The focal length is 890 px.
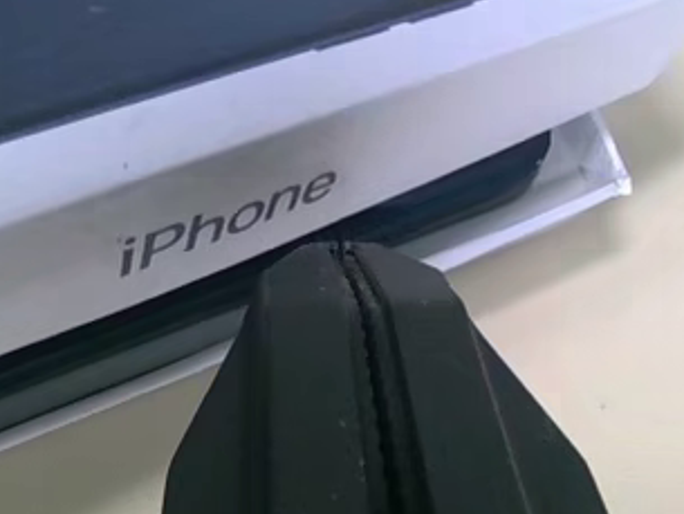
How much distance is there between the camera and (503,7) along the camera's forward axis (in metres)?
0.120

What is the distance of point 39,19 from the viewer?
98 millimetres

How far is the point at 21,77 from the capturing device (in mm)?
93

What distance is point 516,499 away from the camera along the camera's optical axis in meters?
0.064

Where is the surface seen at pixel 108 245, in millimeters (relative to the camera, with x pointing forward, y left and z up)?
(98, 26, 1)

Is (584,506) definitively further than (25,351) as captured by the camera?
No

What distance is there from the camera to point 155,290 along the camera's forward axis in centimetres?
11.1

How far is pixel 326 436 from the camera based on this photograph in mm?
66

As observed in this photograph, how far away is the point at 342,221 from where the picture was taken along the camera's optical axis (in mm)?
129

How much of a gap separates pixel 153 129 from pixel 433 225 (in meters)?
0.059

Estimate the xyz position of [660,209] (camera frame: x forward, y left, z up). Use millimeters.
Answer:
(185, -64, 10)

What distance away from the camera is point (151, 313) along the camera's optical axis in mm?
123

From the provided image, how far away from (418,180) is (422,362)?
61 millimetres

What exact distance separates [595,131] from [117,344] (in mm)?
91

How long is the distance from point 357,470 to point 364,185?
0.062 m

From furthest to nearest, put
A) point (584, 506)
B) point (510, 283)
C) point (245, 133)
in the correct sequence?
point (510, 283)
point (245, 133)
point (584, 506)

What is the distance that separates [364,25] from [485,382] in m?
0.056

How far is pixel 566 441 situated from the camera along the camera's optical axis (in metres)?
0.073

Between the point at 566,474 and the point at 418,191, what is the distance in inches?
2.93

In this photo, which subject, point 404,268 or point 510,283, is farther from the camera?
point 510,283

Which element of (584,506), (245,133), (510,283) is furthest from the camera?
(510,283)

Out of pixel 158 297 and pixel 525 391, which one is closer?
pixel 525 391

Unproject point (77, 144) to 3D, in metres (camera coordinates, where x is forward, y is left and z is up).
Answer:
(0.092, 0.028, 0.012)
